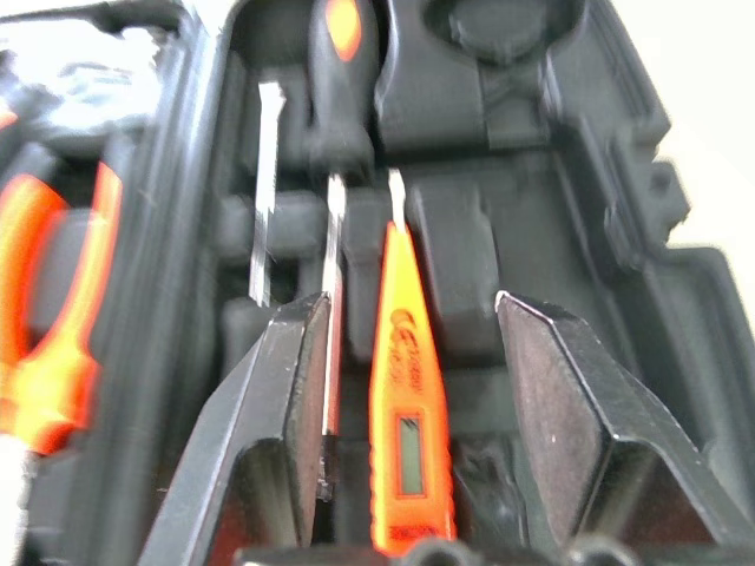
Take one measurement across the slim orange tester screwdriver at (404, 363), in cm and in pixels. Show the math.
Actual size ~ 1.7 cm
Edges: (371, 364), (438, 363)
Size in pixels = sqrt((438 - 371)**2 + (364 - 363)**2) = 67 px
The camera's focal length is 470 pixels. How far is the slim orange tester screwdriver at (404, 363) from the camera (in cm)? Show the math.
Distance = focal length * actual size / size in pixels = 470 * 1.7 / 67 = 11.9 cm
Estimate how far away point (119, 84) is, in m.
0.172
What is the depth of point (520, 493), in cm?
9.6
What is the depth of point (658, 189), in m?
0.119
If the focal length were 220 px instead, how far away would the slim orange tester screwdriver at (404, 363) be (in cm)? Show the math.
Distance = focal length * actual size / size in pixels = 220 * 1.7 / 67 = 5.6 cm
